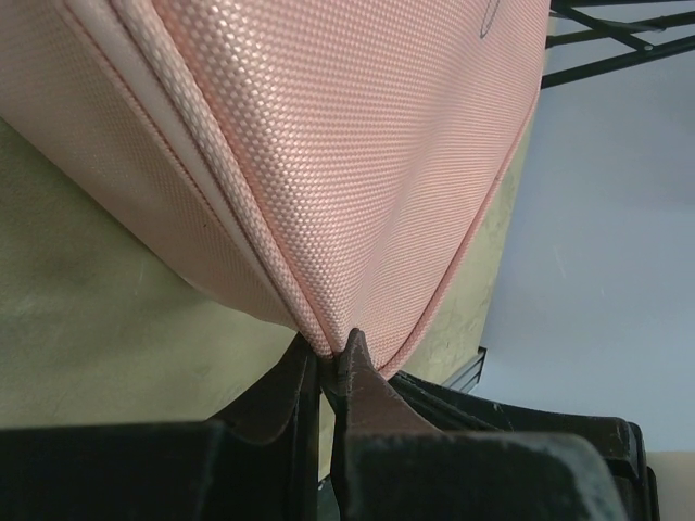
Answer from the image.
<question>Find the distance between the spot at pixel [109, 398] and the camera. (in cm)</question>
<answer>Around 17.8 centimeters.</answer>
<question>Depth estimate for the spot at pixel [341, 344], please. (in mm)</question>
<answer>Around 121 millimeters.</answer>
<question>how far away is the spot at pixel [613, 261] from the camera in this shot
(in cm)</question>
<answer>Around 69.0 centimeters.</answer>
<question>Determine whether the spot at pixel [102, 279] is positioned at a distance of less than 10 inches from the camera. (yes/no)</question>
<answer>Yes.</answer>
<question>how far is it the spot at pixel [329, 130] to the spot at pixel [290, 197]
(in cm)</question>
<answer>Around 1.9 centimeters.</answer>
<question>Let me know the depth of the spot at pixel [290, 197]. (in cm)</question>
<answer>Around 9.4 centimeters.</answer>
